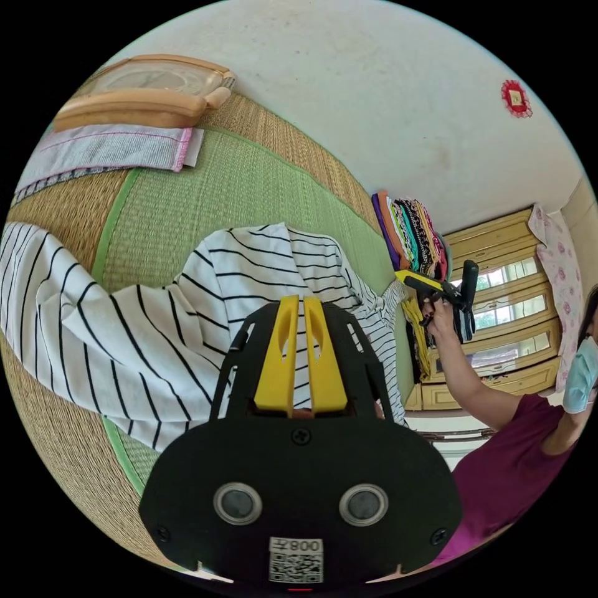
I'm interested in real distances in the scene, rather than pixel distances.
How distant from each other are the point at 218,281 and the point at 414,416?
11.749 feet

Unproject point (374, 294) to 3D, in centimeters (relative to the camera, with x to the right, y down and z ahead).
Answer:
(30.6, -4.4, 69.3)

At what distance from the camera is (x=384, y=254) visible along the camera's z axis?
1.063 meters

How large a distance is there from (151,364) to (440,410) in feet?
12.162

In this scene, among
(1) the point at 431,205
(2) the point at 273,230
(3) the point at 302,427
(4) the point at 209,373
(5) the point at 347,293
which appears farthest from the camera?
(1) the point at 431,205

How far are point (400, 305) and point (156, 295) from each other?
49.16 inches

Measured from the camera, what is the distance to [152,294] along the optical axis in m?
0.174

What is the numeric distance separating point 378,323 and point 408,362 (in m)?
0.607

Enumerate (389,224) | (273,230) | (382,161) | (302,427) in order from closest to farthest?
(302,427)
(273,230)
(382,161)
(389,224)

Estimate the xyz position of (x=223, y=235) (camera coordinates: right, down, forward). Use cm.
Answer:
(-13.0, -11.7, 26.4)

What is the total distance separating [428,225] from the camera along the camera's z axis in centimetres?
99.9

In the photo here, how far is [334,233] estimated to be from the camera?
60.2cm

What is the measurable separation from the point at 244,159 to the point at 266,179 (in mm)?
85

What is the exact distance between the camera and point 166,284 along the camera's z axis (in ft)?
0.701

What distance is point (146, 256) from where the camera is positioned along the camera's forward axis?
0.635 feet

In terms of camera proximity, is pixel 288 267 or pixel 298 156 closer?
pixel 288 267

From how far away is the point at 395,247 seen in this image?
44.52 inches

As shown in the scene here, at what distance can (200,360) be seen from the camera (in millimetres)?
196

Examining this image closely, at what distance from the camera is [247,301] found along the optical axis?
0.927ft

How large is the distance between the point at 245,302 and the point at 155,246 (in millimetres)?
174

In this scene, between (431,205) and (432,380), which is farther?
(432,380)

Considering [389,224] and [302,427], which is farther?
[389,224]

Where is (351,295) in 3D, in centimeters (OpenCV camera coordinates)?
(16.4, -3.0, 55.6)
